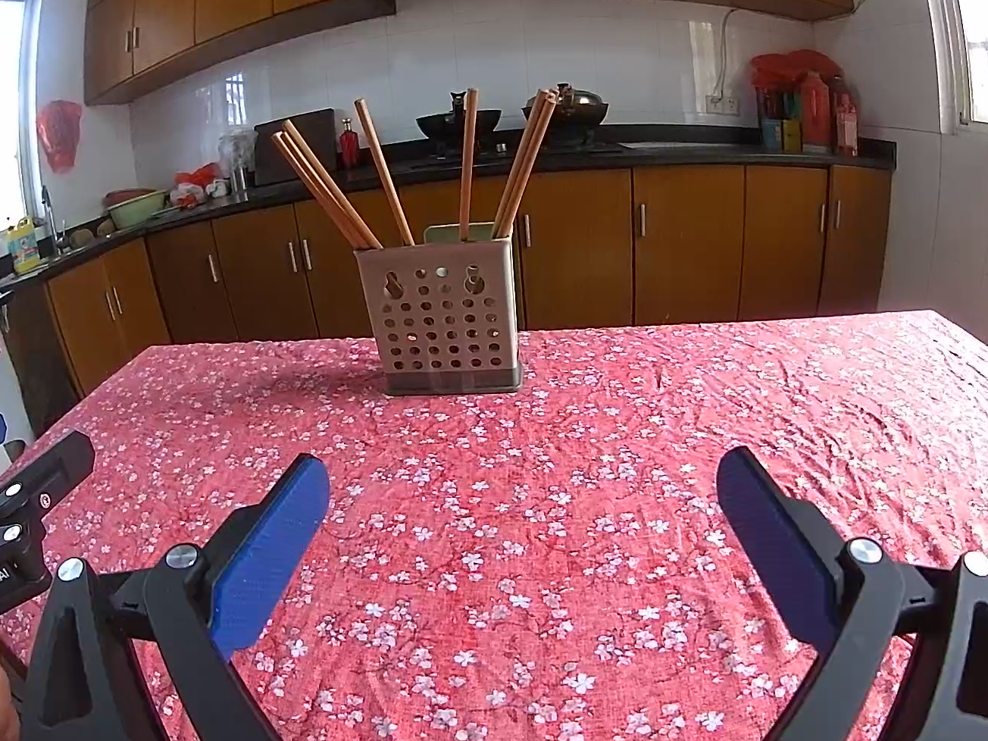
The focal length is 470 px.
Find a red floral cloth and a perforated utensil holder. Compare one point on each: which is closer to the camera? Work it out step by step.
Red floral cloth: pixel (526, 609), depth ≈ 20.8 cm
Perforated utensil holder: pixel (442, 304), depth ≈ 38.1 cm
Depths: 20.8 < 38.1
Answer: red floral cloth
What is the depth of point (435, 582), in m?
0.226
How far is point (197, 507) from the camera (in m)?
0.268
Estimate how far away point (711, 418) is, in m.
0.350
